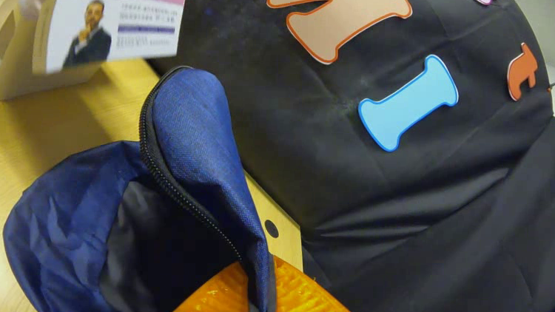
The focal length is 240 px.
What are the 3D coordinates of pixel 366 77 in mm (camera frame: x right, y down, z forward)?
(200, -198, 475)

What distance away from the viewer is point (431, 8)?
363mm

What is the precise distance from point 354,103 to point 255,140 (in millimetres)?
258

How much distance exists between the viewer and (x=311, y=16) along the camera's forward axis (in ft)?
1.375

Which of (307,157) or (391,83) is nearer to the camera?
(391,83)

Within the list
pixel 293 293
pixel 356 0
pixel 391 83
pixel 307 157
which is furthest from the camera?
pixel 307 157

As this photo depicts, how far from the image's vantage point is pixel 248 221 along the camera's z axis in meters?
0.103

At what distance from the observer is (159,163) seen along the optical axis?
0.095m

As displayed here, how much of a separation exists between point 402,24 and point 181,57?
530 millimetres

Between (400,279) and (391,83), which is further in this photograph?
(400,279)

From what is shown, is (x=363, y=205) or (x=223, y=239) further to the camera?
(x=363, y=205)

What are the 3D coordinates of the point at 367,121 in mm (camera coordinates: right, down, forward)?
(211, -91, 521)

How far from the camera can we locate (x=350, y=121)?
0.527m

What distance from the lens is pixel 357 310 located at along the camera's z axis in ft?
2.033

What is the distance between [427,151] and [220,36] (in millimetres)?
603

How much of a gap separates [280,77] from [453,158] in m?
0.531

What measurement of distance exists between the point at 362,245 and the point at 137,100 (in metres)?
0.770

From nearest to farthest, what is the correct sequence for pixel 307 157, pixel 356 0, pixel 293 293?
1. pixel 293 293
2. pixel 356 0
3. pixel 307 157

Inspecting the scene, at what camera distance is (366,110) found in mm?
510

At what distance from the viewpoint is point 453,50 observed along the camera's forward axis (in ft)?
1.337

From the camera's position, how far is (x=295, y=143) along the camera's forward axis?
0.568 m

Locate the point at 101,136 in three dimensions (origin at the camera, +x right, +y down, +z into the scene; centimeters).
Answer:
(-25.9, -3.3, 27.7)

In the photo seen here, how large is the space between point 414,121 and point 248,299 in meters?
0.570
